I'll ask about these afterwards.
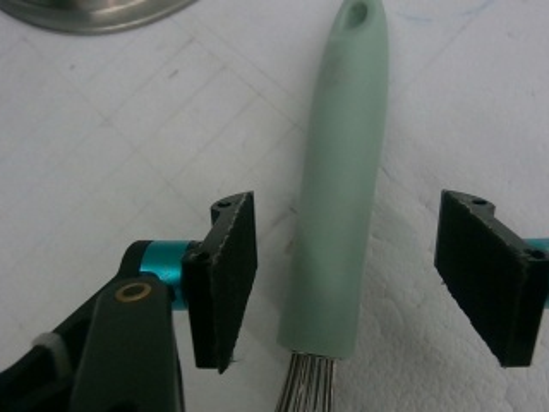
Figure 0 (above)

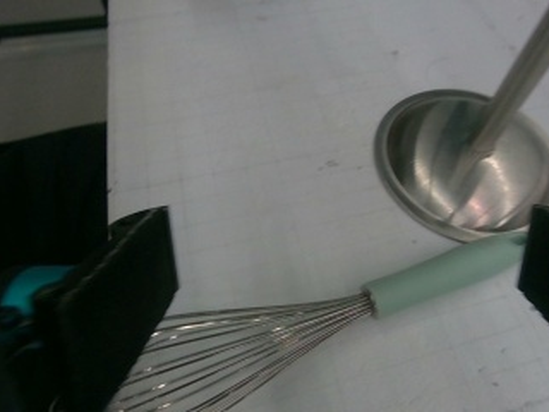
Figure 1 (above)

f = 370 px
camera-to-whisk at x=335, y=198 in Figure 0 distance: 11.3 cm
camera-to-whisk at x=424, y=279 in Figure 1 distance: 21.7 cm
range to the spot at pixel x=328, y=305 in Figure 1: 22.3 cm
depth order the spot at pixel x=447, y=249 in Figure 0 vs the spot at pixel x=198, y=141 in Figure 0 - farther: the spot at pixel x=198, y=141 in Figure 0
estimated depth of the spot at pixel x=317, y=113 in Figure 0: 12.2 cm
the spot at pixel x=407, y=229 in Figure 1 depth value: 24.8 cm
